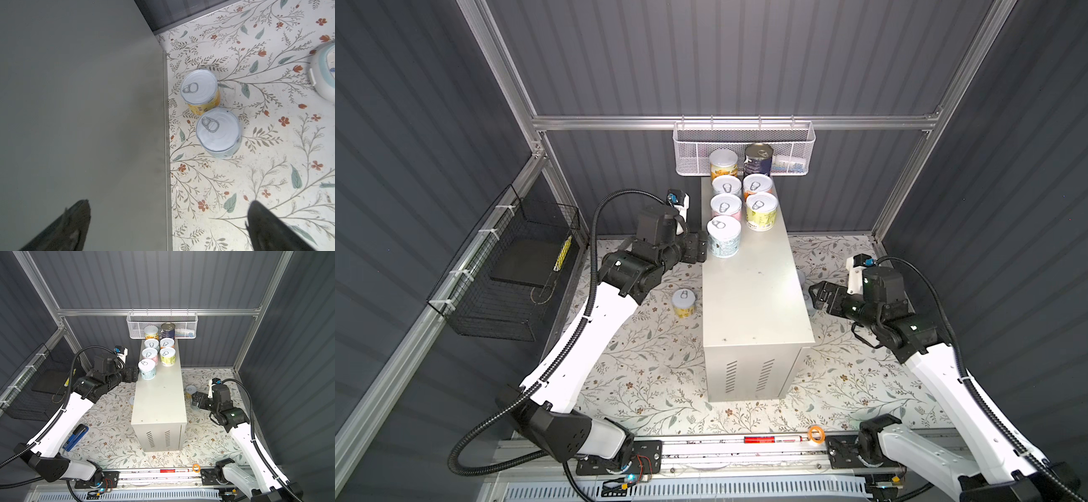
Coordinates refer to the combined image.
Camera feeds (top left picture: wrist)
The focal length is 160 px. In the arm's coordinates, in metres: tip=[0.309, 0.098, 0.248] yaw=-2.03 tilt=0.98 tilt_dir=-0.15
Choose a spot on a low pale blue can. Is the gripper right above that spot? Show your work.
Low pale blue can: pixel (218, 131)
Spot straight below the gripper: (220, 202)
Offset right in the picture ≈ 0.019 m
Offset up in the picture ≈ 0.103 m
Picture right, in the arm's axes = (cos(yaw), sin(yaw)) = (cos(-2.03), sin(-2.03)) = (-0.443, -0.896)
Picture up, in the arm's axes = (-sin(yaw), cos(yaw)) = (0.896, -0.443)
Move = offset right × picture right + offset up × picture up = 0.019 × (-0.443, -0.896) + 0.103 × (0.896, -0.443) = (0.084, -0.063) m
Target = tip + move = (0.309, 0.098) + (0.084, -0.063) = (0.393, 0.035) m
Length of the move = √(0.084² + (-0.063)²) = 0.105 m
Lined up (within 0.02 m)? 0.105 ≥ 0.02, so no
